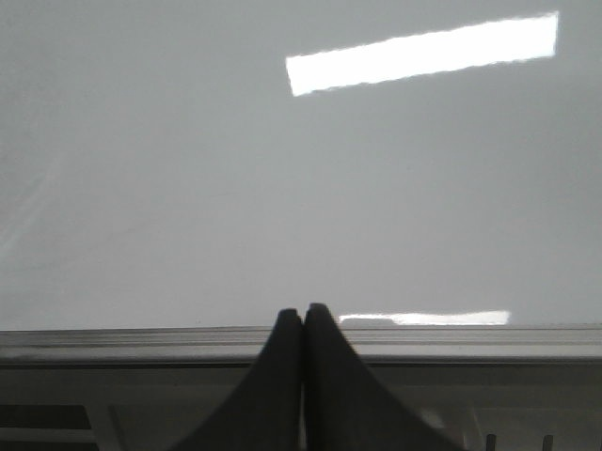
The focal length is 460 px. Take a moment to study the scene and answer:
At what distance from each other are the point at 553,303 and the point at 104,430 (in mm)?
344

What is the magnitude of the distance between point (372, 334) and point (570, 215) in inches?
5.31

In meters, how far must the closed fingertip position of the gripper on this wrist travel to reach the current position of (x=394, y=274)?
0.172

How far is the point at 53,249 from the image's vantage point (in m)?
0.321

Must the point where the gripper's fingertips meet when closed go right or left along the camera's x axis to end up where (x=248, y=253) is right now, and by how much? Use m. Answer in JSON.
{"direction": "left", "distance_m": 0.037}

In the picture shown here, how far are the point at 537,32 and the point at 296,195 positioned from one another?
0.187 m

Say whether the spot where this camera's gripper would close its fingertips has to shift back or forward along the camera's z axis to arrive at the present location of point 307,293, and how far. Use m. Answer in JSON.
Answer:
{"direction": "forward", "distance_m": 0.169}

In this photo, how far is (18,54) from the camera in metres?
0.363

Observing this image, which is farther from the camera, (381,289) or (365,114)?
(365,114)

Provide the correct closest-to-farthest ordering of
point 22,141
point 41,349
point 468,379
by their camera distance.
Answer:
point 468,379 → point 41,349 → point 22,141

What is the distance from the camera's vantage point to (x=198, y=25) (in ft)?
1.123

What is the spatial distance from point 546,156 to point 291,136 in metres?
0.159

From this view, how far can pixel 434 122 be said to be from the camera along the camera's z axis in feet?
0.977

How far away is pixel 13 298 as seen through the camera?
12.47 inches

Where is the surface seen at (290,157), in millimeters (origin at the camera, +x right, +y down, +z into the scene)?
(-10, -39, 309)

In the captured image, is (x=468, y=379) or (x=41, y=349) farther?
(x=41, y=349)

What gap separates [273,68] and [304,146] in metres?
0.063

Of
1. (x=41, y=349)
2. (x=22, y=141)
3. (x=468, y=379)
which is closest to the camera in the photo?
(x=468, y=379)

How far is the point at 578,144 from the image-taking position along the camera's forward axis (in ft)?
0.920

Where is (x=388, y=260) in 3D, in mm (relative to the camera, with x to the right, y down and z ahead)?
(52, 28, 283)

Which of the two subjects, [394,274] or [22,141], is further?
[22,141]

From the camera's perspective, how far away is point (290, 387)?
0.257ft

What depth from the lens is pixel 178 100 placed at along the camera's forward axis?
1.088ft

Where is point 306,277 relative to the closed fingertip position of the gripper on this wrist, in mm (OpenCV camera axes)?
(0, 7, 171)

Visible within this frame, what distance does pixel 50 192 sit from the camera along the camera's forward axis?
1.087ft

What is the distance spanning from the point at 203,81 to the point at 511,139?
0.693 ft

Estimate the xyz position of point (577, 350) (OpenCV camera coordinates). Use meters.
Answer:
(0.148, 0.074, 0.253)
